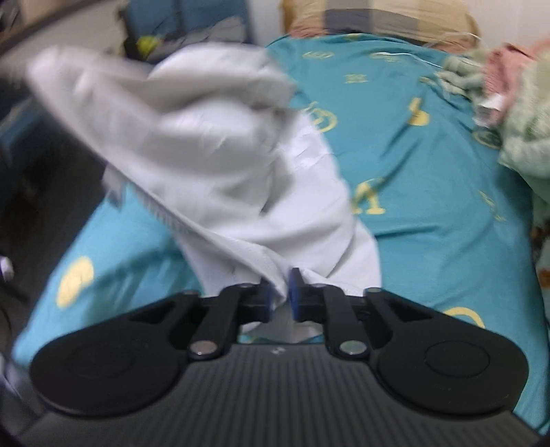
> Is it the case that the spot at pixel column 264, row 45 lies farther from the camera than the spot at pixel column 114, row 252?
yes
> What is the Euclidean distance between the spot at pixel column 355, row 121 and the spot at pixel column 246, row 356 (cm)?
roughly 37.3 cm
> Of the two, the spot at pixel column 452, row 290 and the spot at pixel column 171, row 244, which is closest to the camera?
the spot at pixel column 452, row 290
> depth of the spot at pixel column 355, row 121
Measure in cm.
roughly 35.9 cm
